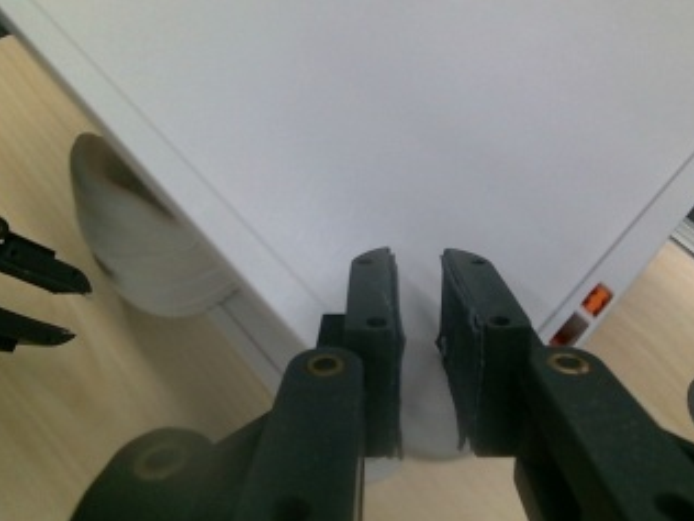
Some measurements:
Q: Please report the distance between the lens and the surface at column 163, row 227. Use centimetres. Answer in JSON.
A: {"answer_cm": 21.1}
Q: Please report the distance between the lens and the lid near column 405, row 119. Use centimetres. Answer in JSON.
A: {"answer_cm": 14.8}
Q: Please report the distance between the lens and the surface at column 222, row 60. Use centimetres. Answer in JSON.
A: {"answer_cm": 15.1}
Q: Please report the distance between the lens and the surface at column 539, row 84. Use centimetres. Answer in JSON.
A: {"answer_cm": 16.1}
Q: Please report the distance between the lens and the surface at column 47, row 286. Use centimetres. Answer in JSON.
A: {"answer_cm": 21.7}
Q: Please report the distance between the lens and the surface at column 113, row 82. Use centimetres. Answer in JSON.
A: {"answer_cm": 14.4}
